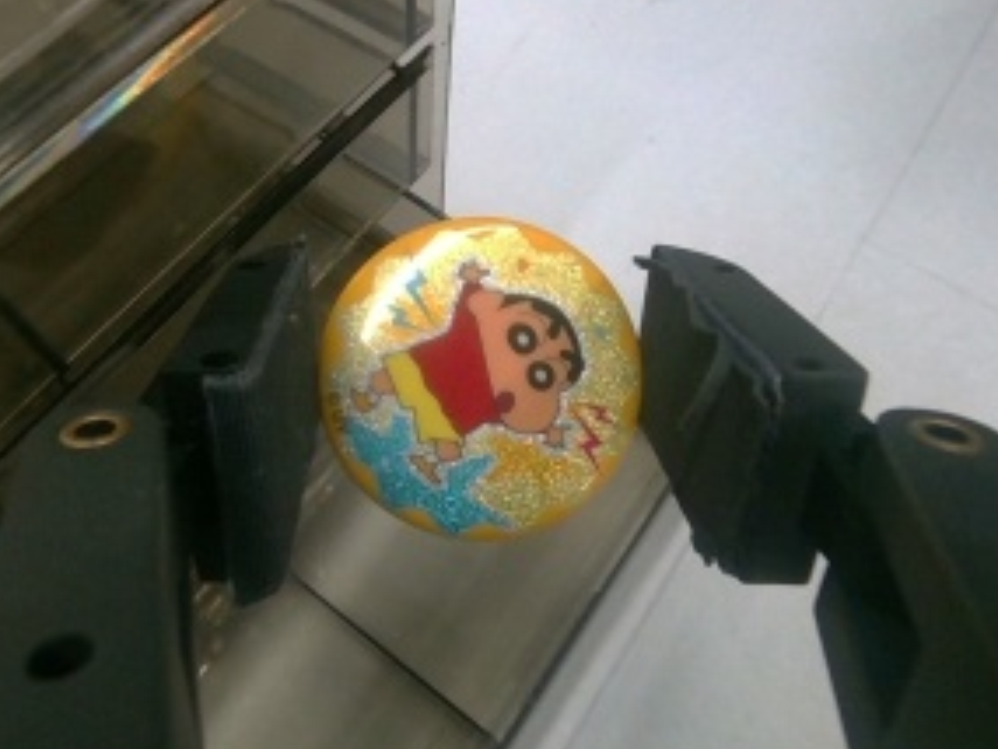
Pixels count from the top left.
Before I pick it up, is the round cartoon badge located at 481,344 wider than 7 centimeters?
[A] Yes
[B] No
[B] No

